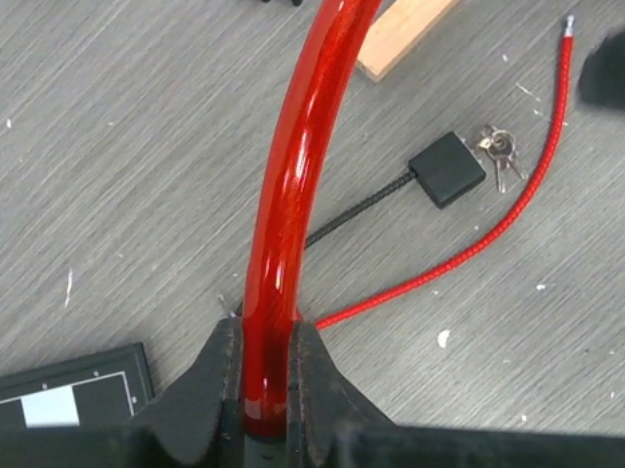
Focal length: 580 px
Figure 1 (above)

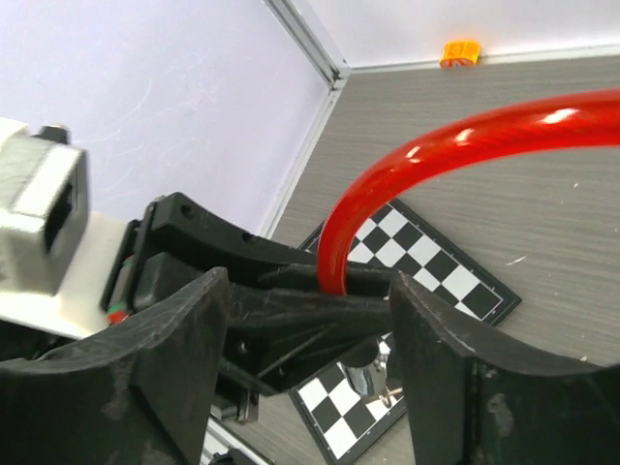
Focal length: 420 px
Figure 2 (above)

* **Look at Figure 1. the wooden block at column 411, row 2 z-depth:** 35 cm.
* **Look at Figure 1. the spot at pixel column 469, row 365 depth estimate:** 34 cm.
